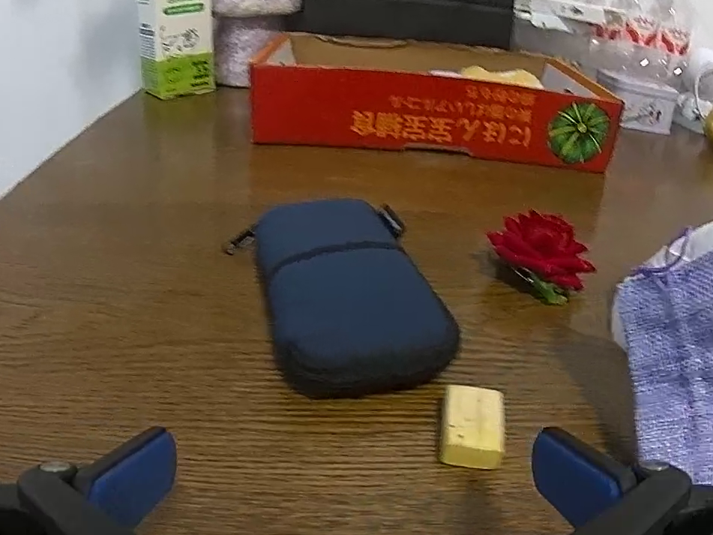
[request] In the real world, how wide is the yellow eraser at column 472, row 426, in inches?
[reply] I'd say 0.9 in.
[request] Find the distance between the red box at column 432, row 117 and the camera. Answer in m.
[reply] Approximately 0.451 m.
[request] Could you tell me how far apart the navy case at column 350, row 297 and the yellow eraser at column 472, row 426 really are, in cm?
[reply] The distance is about 7.4 cm.
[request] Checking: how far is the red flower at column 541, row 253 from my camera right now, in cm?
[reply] About 28.2 cm.
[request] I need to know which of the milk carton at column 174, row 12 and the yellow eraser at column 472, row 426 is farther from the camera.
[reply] Probably the milk carton.
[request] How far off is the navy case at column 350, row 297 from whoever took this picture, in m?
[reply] Looks like 0.233 m.
